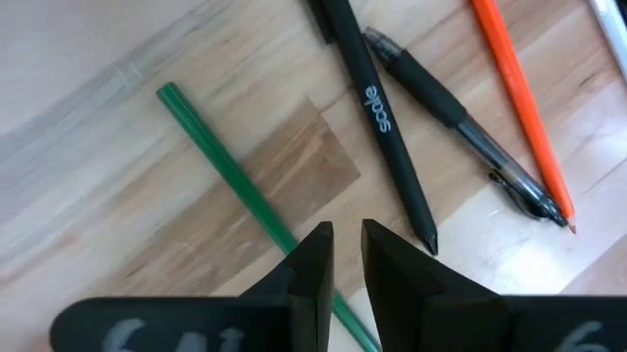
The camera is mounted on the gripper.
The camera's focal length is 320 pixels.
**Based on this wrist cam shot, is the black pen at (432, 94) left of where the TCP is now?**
no

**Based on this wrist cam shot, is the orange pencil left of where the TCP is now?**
no

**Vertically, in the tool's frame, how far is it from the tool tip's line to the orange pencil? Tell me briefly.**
6.7 cm up in the tool frame.

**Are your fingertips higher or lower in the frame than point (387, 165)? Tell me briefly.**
The fingertips are lower in the frame.

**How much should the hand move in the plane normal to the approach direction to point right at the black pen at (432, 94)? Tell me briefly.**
Shift 3.7 cm right and 4.4 cm up.

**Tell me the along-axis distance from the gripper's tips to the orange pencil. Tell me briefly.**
Still 5.3 cm.

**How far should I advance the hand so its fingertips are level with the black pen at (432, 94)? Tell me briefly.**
3.7 cm forward.

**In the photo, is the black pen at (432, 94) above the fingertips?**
Yes.

